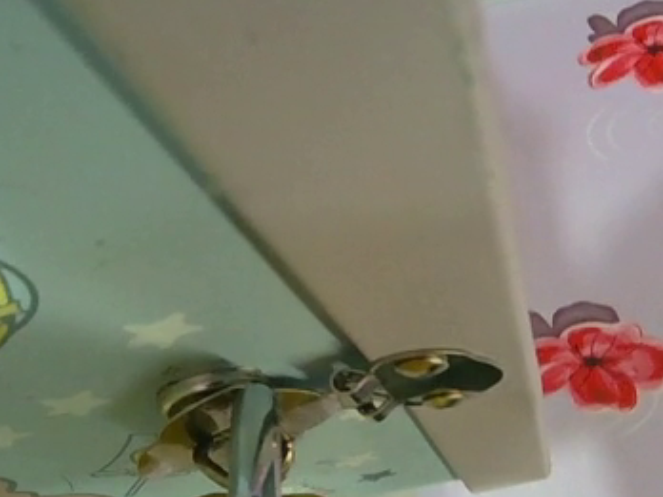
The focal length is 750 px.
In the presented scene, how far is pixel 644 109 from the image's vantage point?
662 millimetres

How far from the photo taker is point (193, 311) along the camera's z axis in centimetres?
7.5

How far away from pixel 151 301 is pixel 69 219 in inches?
0.57

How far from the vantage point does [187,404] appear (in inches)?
3.45

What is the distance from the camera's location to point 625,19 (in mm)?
689

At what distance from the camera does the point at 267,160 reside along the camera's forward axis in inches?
2.39

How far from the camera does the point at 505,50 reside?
2.334 feet

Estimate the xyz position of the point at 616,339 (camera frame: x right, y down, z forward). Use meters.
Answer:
(0.223, 0.072, 0.616)

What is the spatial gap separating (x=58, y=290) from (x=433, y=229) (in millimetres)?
36

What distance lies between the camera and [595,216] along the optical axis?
0.647m

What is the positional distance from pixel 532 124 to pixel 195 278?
0.652 meters

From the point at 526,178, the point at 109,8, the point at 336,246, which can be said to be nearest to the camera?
the point at 109,8

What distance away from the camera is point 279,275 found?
0.237 feet

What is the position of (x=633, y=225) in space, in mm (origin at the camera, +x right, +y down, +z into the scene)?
(244, -19, 638)

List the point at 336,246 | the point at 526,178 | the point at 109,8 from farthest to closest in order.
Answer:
the point at 526,178, the point at 336,246, the point at 109,8

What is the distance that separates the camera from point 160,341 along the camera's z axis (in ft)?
0.260

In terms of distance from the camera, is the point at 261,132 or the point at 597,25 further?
the point at 597,25

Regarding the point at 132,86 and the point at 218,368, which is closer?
the point at 132,86

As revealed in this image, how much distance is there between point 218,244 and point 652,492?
0.594m

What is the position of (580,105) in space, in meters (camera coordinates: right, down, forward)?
(0.215, -0.125, 0.678)

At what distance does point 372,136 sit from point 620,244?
620 mm

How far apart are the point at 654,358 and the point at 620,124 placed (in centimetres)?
20.0

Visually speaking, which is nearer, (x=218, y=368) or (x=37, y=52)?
(x=37, y=52)
